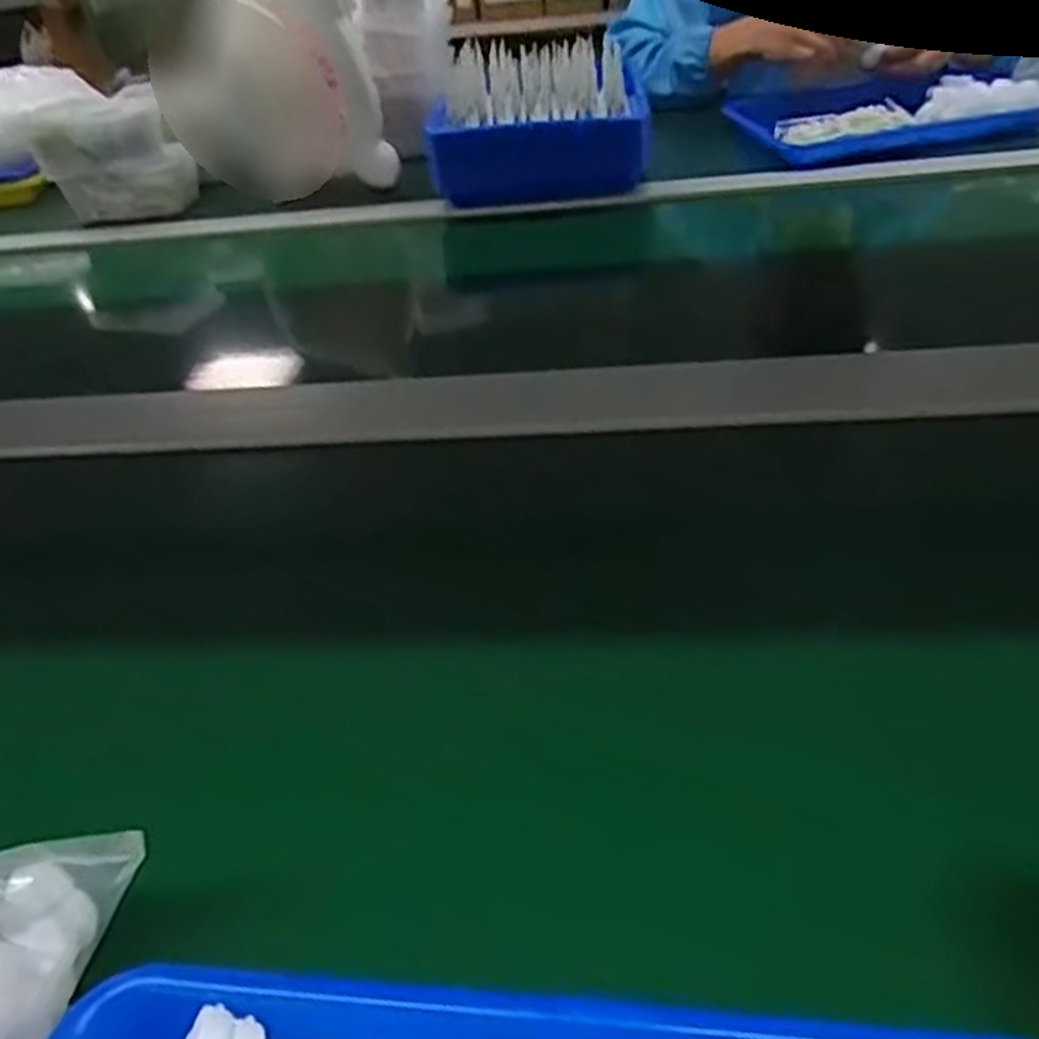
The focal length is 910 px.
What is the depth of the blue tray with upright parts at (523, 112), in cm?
105.9
